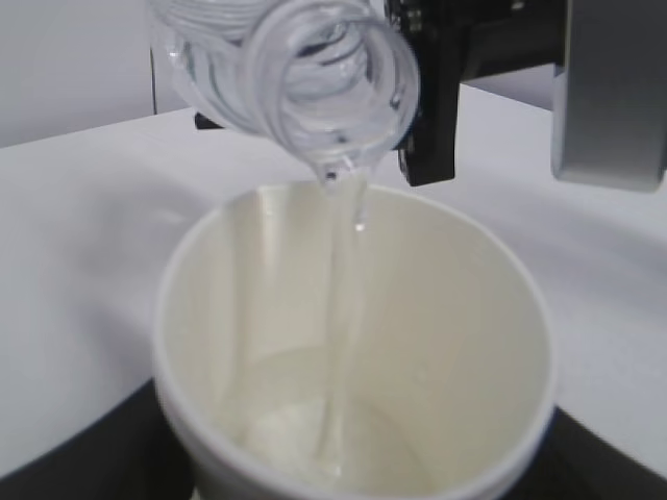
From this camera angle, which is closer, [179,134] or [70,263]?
[70,263]

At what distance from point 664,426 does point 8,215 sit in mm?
331

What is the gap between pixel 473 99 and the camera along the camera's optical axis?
2.078 feet

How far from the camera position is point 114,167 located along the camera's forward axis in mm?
343

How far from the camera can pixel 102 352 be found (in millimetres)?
207

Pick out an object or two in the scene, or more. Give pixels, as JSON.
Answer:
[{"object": "cup", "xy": [354, 343]}]

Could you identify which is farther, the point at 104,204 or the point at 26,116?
the point at 26,116

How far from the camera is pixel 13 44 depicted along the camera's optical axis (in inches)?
13.38

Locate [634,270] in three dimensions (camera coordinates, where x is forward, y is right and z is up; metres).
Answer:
(0.321, 0.187, -0.023)

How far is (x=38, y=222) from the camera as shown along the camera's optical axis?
277 mm

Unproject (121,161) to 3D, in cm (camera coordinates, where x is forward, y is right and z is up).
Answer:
(35.2, -14.5, 4.9)

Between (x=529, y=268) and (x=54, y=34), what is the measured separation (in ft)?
1.156

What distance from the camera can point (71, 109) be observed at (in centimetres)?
39.0

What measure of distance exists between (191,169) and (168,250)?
102mm

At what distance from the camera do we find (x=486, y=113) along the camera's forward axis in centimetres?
58.3

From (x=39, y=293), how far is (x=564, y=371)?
0.239 m

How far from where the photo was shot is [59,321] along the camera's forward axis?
0.715 feet

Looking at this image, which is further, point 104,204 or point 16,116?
point 16,116
